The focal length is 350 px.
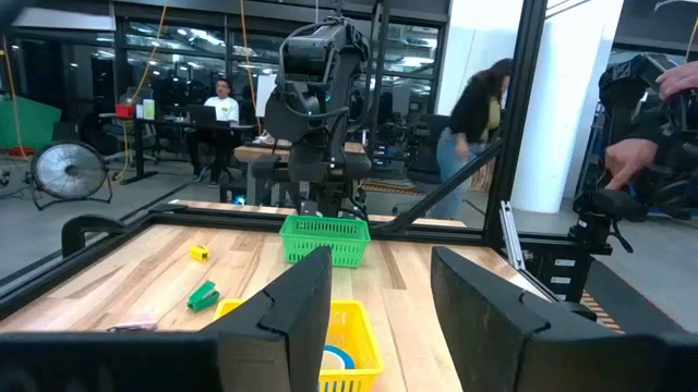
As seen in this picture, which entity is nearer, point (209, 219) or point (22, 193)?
point (209, 219)

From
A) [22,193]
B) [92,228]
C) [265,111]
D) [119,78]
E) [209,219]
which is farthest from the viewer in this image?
[119,78]

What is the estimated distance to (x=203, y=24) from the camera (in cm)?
441.2

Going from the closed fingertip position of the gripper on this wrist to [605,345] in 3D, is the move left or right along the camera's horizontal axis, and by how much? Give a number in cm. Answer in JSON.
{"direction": "right", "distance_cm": 2.1}

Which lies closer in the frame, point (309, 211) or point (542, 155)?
point (309, 211)

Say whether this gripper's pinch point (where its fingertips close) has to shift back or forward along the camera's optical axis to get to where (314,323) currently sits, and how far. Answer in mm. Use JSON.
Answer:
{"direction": "back", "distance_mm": 32}

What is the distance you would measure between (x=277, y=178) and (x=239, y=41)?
4.584 meters

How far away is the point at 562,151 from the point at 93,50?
5.662 m

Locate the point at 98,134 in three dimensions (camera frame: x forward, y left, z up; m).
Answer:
(4.326, 3.128, 0.806)

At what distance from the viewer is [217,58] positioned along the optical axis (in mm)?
4451

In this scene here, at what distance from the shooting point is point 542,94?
11.752 ft

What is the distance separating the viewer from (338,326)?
394 mm

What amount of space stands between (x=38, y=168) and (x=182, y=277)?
11.882 feet

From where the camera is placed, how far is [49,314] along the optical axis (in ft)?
1.361

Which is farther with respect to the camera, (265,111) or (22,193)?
(22,193)

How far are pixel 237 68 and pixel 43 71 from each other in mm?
2426

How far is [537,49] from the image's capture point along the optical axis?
0.696 m

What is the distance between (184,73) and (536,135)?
4187mm

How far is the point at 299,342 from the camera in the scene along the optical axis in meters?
0.065

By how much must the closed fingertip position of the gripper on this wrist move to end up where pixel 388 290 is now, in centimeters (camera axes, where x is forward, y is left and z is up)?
(44.5, -4.8, -12.3)

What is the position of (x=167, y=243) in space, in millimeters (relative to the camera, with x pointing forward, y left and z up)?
(644, 337, -81)

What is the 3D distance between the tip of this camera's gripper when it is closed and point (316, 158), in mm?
420

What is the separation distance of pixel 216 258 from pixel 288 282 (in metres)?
0.573

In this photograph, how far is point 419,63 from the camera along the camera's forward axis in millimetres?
4543

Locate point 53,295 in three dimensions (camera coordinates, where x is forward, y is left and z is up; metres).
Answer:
(0.451, 0.385, -0.124)

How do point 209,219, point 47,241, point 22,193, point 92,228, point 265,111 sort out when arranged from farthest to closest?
point 22,193, point 47,241, point 209,219, point 92,228, point 265,111

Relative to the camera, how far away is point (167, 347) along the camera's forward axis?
0.035 m
